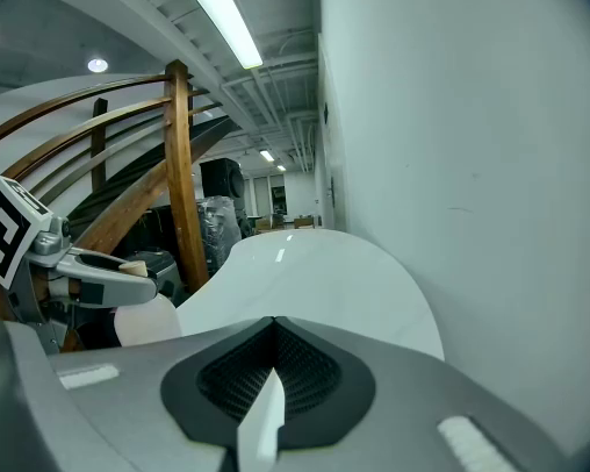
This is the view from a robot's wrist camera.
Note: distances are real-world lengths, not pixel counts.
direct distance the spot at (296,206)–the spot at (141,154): 10.1 ft
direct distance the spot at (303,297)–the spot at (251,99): 8.9 ft
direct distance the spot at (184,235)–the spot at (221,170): 4.6 ft
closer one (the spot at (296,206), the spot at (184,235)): the spot at (184,235)
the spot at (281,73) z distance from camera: 4.6 ft
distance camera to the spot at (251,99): 6.7 ft
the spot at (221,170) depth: 7.4 ft
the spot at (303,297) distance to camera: 1.1 ft
